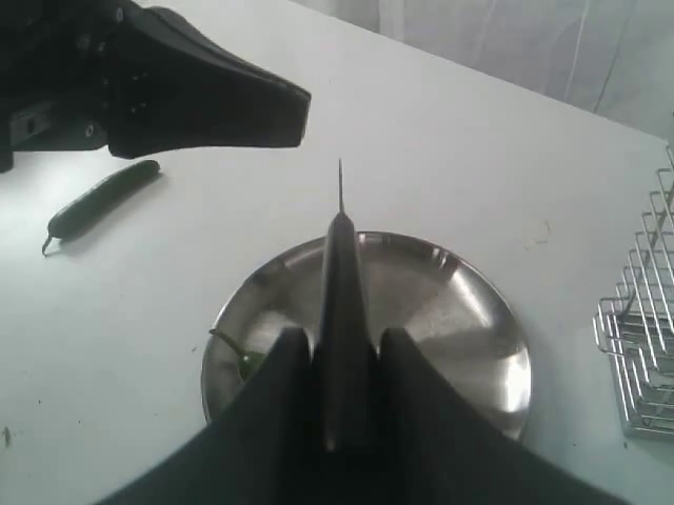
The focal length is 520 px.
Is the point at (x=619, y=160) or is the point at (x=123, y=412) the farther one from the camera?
The point at (x=619, y=160)
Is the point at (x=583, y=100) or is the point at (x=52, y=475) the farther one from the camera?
The point at (x=583, y=100)
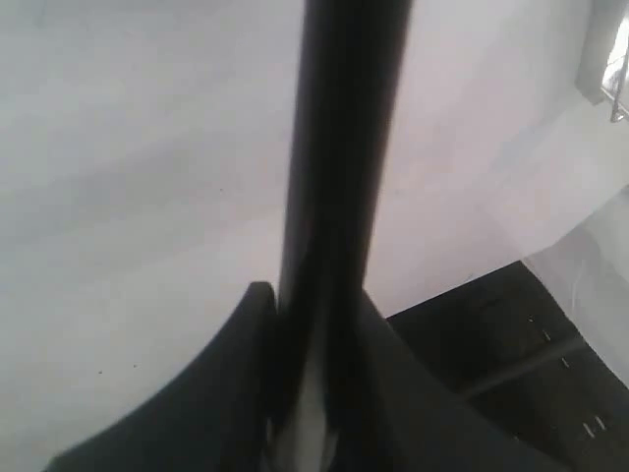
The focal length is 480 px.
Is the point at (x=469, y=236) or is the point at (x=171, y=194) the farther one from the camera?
The point at (x=469, y=236)
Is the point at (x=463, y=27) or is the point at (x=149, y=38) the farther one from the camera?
The point at (x=463, y=27)
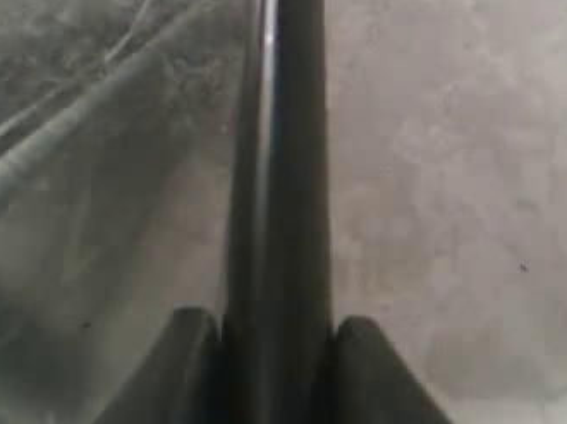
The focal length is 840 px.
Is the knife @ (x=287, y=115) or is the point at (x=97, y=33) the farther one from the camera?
The point at (x=97, y=33)
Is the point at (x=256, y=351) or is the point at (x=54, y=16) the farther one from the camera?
The point at (x=54, y=16)
